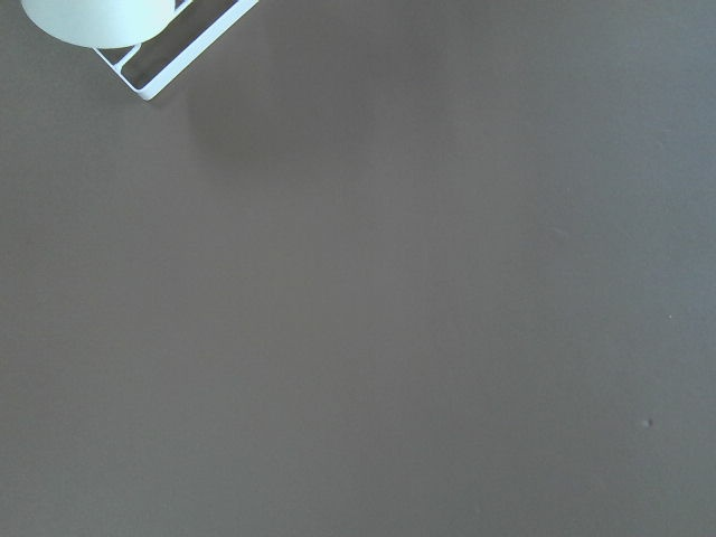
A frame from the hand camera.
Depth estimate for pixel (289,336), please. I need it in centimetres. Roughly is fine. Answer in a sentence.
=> From where the picture was taken, pixel (289,336) is about 35cm away.
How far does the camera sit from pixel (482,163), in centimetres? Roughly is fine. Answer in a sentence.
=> The distance between the lens and pixel (482,163) is 36cm.
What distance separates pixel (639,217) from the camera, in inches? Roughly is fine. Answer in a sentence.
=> The range from the camera to pixel (639,217) is 14in.
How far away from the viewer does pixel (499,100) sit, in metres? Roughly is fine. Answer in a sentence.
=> Pixel (499,100) appears at a camera distance of 0.36m.
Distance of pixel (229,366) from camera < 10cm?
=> nope
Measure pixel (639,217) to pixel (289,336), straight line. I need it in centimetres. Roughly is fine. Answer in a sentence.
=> Pixel (639,217) and pixel (289,336) sit about 25cm from each other.
